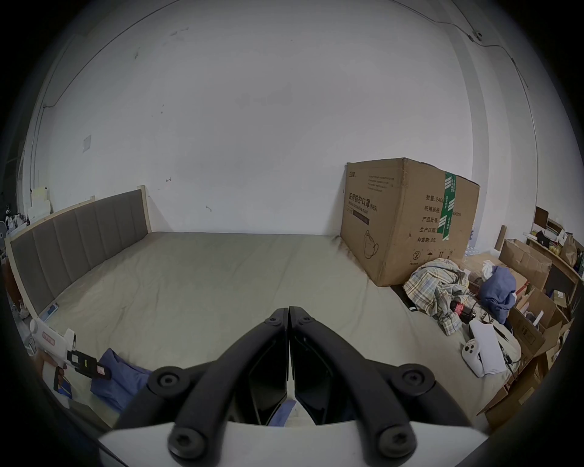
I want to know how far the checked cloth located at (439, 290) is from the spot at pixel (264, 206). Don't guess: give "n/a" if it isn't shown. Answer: That's roughly 1.042 m.
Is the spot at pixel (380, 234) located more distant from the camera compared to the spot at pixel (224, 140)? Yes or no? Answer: No
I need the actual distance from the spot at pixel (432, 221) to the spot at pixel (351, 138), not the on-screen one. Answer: ~0.742 m
